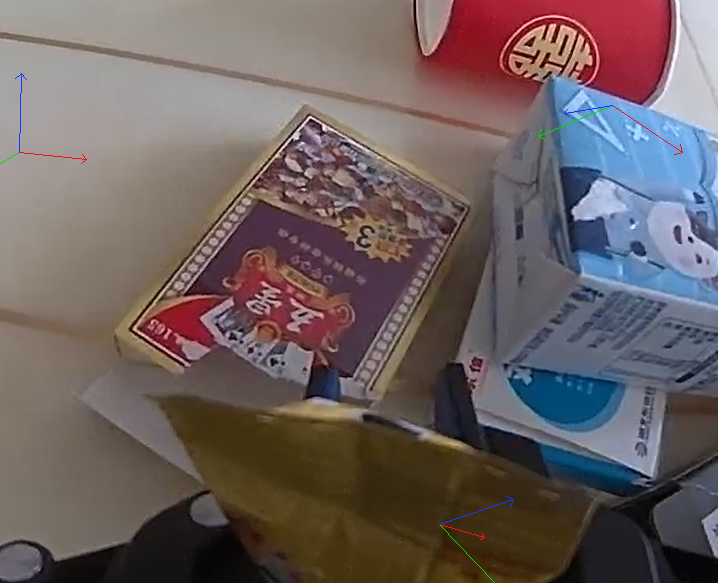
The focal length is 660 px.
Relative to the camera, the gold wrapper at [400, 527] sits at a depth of 2.5 inches.
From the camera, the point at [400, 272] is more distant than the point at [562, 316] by 1.2 inches.
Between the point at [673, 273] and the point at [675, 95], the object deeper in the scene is the point at [675, 95].
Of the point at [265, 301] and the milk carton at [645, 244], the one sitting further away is the point at [265, 301].
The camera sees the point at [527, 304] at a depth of 5.6 inches.
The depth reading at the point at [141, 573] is 2.8 inches.
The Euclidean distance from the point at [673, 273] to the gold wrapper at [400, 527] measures 3.6 inches.
